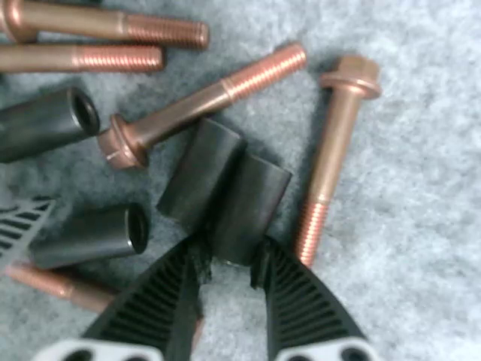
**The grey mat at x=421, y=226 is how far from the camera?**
12.8 cm

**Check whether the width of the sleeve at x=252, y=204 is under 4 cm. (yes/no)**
yes

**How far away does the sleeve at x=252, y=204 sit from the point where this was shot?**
11.4 cm

